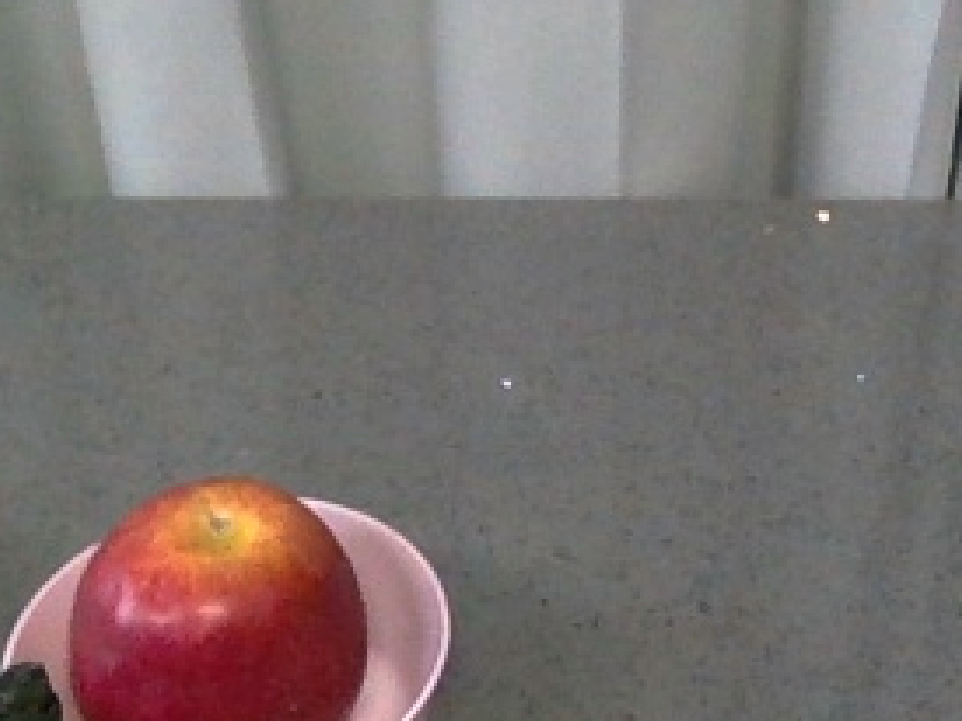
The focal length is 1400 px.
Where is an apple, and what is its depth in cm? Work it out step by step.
Pixel: (222, 610)
Edges: (71, 633), (365, 633)
Apparent size = 365 - 71 = 294 px
Physical size ≈ 7.6 cm
Distance = focal length · physical size / apparent size = 1400 · 7.6 / 294 = 36.2 cm
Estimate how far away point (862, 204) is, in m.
0.723
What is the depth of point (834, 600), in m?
0.456
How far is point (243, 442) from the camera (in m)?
0.534
